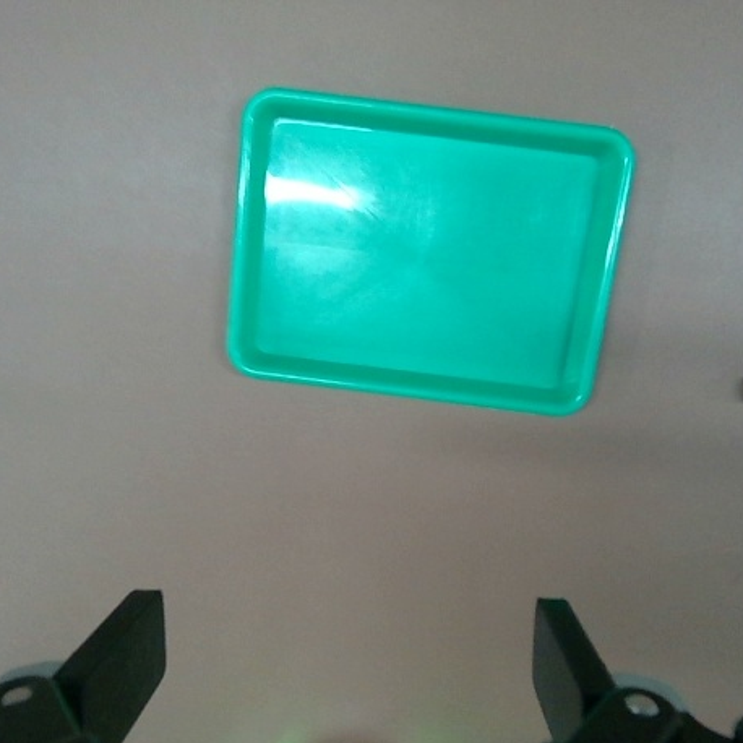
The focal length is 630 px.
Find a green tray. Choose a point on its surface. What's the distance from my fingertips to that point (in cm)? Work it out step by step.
Where the fingertips would meet: at (350, 634), depth ≈ 16.4 cm
Green tray: at (425, 250), depth ≈ 57.5 cm
Forward = object depth − fingertip depth = 57.5 − 16.4 = 41.1 cm
Right of the fingertips ≈ 4.3 cm
Down from the fingertips ≈ -19.5 cm
Distance = √(forward² + right² + down²) = √(41.1² + 4.3² + (-19.5)²) = 45.7 cm
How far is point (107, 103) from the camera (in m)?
0.555
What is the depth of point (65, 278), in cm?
59.0
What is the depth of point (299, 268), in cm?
58.2
